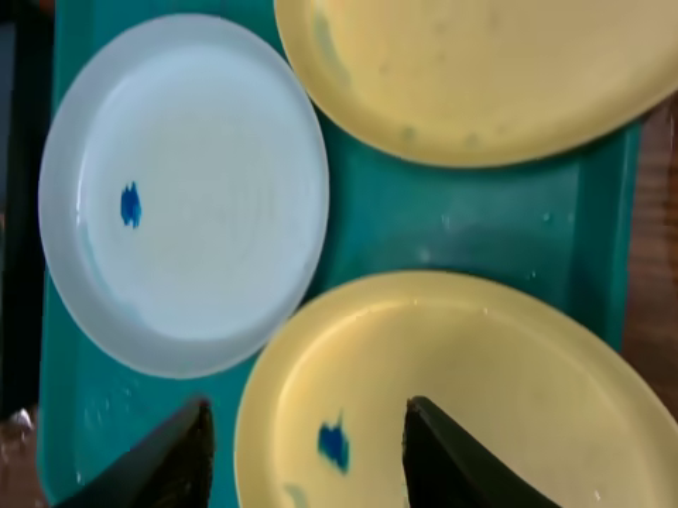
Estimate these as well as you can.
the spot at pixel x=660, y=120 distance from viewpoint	185 mm.
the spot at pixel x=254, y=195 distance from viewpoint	233 mm.
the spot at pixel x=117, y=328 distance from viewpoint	255 mm.
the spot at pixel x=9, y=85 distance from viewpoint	295 mm.
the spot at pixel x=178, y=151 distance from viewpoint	249 mm.
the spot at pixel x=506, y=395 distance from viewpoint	189 mm.
